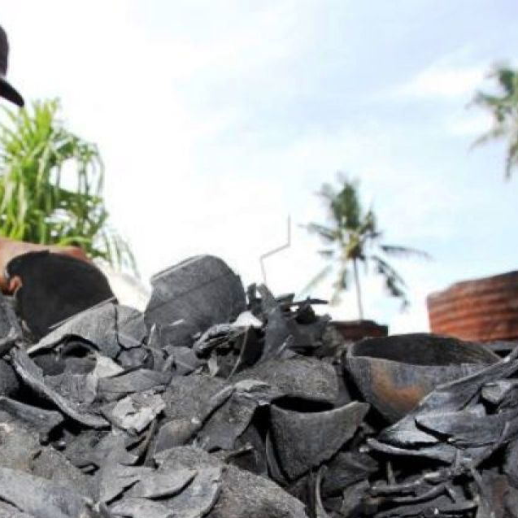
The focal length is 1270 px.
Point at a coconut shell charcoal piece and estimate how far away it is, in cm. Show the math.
Position in the image: (410, 367)
Endpoints: (351, 380), (494, 354)
Apparent size = sqrt((494 - 351)**2 + (380 - 354)**2) = 145 px
Actual size ~ 12.9 cm
Distance = focal length * actual size / apparent size = 1270 * 12.9 / 145 = 113.0 cm
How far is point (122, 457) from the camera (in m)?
1.076
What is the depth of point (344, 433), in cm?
110.1
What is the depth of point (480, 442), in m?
1.091
